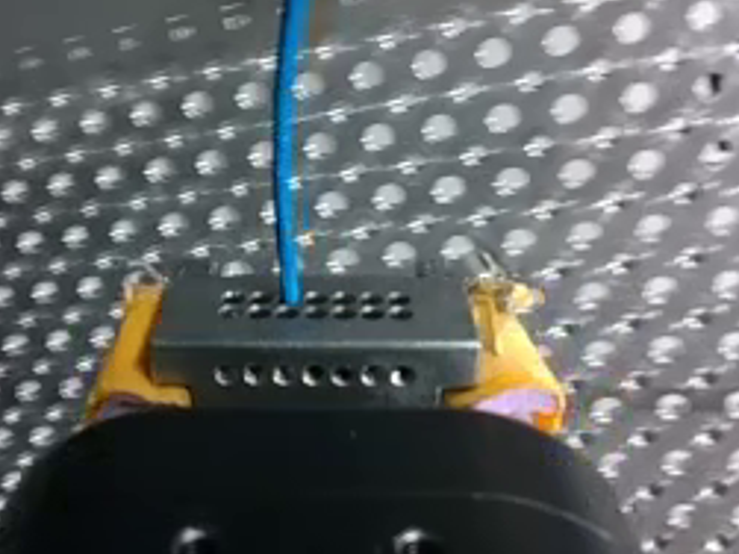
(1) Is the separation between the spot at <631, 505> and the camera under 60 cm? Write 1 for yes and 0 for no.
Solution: 1
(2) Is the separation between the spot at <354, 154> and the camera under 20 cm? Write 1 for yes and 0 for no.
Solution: 0
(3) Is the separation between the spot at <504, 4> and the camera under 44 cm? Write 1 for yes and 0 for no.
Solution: 1
